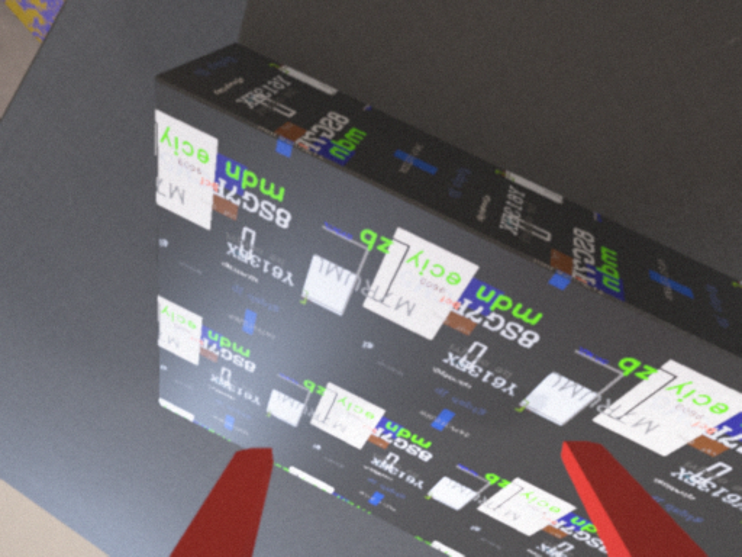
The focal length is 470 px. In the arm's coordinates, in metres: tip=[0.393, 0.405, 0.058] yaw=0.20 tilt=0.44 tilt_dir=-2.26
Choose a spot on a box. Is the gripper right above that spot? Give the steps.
Box: pixel (429, 321)
Where the gripper would land: (444, 362)
Offset right in the image ≈ -0.005 m
Offset up in the image ≈ 0.014 m
Image right, in the arm's axes = (cos(yaw), sin(yaw)) = (cos(0.20), sin(0.20)) = (0.980, 0.199)
Image up, in the arm's axes = (-sin(yaw), cos(yaw)) = (-0.199, 0.980)
Move = offset right × image right + offset up × image up = -0.005 × (0.980, 0.199) + 0.014 × (-0.199, 0.980) = (-0.008, 0.013) m
Target = tip + move = (0.393, 0.405) + (-0.008, 0.013) = (0.385, 0.418) m
Length of the move = √((-0.008)² + 0.013²) = 0.015 m
Lined up (within 0.02 m)? 0.015 < 0.02, so yes
